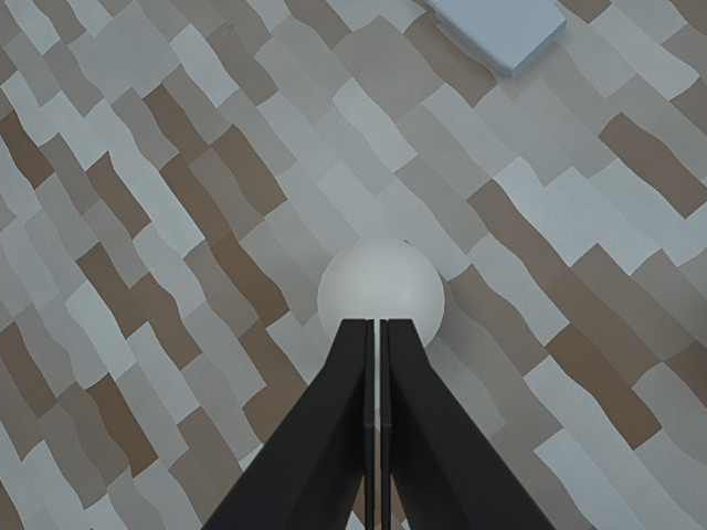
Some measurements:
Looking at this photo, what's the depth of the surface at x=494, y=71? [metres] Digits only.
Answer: 0.225
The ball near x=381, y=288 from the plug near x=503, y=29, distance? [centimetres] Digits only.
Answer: 11.4
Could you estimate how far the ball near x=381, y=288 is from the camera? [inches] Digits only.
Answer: 7.0
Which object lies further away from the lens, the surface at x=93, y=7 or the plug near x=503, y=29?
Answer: surface at x=93, y=7
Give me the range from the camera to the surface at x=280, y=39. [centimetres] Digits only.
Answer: 25.2
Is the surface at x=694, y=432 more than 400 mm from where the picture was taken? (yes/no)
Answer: no
